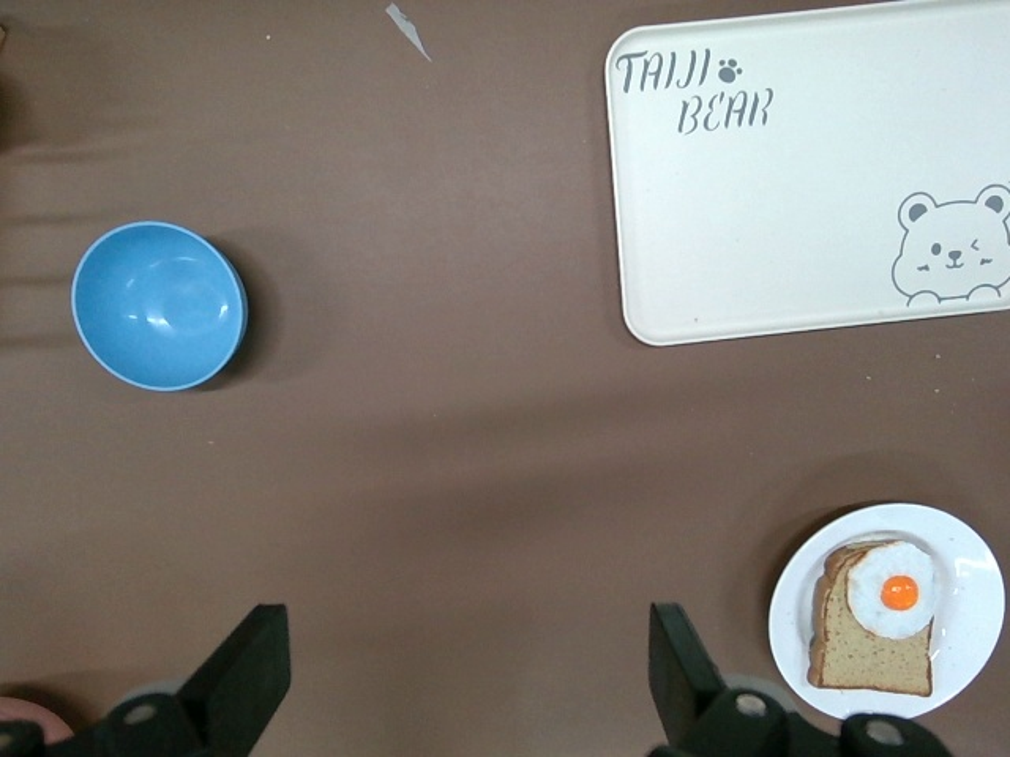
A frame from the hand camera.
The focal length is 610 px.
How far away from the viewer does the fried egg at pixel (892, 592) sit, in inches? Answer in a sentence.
The fried egg at pixel (892, 592) appears at a camera distance of 22.1 in.

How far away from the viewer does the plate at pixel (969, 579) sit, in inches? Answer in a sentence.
The plate at pixel (969, 579) appears at a camera distance of 22.8 in.

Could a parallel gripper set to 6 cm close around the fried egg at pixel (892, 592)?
No.

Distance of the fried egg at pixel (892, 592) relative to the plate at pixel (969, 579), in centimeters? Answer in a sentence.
distance from the plate at pixel (969, 579) to the fried egg at pixel (892, 592) is roughly 8.7 cm

